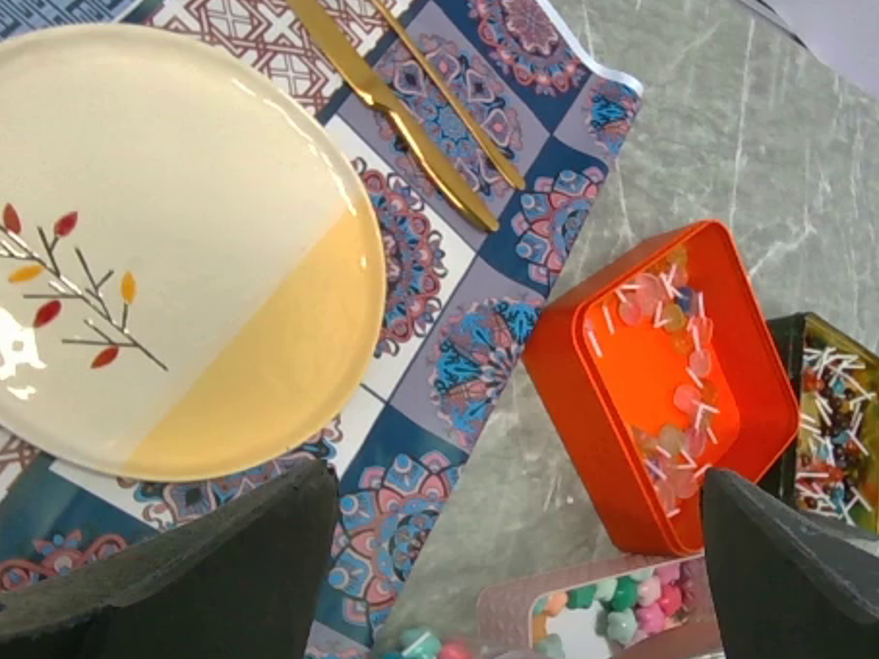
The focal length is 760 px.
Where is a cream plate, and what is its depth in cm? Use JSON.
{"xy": [159, 282], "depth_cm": 34.3}
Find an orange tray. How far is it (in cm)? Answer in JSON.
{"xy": [603, 448], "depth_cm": 48.4}
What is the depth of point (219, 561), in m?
0.097
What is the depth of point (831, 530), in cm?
66.5
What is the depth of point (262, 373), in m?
0.369
